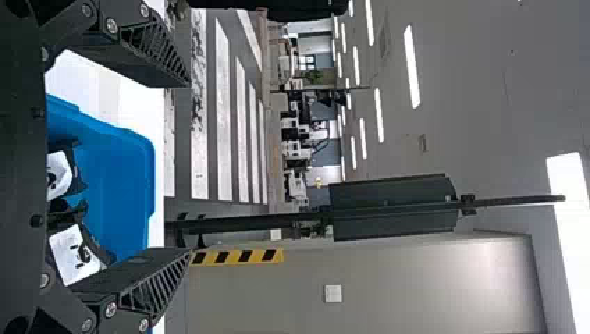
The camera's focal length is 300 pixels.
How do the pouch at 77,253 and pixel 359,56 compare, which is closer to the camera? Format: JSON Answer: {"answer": "pouch at 77,253"}
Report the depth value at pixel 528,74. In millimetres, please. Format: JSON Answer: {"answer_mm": 2227}
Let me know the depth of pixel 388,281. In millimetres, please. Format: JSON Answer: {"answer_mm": 2300}
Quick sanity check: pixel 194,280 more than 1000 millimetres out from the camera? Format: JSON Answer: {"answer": true}
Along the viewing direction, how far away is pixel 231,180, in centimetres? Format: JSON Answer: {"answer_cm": 398.0}
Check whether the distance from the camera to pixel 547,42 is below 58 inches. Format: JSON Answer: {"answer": false}
